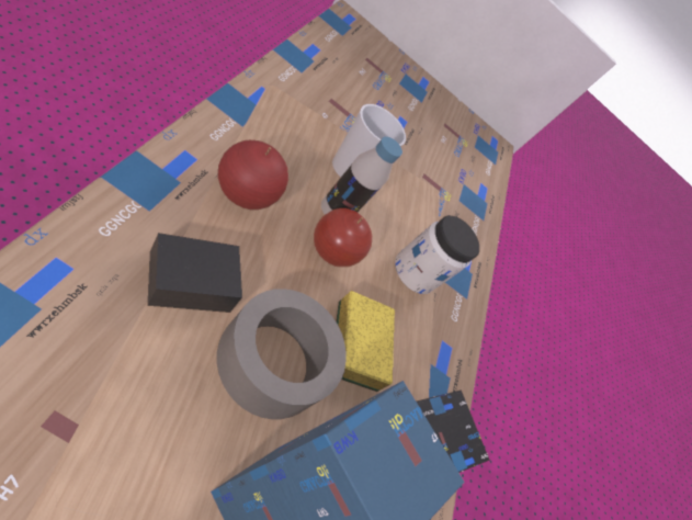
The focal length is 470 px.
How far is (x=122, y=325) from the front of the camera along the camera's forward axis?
419 millimetres

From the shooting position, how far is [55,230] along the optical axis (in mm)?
431

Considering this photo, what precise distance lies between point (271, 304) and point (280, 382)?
0.250 feet

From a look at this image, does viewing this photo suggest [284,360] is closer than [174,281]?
No

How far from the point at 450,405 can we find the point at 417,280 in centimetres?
18.2

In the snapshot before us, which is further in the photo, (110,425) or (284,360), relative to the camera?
(284,360)

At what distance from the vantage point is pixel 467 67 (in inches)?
39.59

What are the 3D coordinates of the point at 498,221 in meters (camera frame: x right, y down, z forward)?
(0.281, -0.072, 0.868)

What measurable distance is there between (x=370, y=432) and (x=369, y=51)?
851 millimetres

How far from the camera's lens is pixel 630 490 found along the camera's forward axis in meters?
1.753

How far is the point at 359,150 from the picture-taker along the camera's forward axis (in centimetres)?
64.2

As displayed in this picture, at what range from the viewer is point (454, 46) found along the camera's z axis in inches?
38.89

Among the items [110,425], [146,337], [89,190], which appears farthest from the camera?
[89,190]

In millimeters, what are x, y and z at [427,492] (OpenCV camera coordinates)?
(46, 132, 267)

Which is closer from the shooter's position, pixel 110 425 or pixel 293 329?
pixel 110 425

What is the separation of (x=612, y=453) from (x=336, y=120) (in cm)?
177.1

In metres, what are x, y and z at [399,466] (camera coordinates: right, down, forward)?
(0.030, 0.117, 0.266)

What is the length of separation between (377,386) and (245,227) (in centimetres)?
23.5

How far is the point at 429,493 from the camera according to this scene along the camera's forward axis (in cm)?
26.8

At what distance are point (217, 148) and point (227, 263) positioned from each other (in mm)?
192

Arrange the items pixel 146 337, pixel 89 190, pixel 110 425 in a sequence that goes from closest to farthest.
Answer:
pixel 110 425 < pixel 146 337 < pixel 89 190

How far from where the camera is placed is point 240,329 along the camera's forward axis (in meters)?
0.423

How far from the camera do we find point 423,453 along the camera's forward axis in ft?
0.917
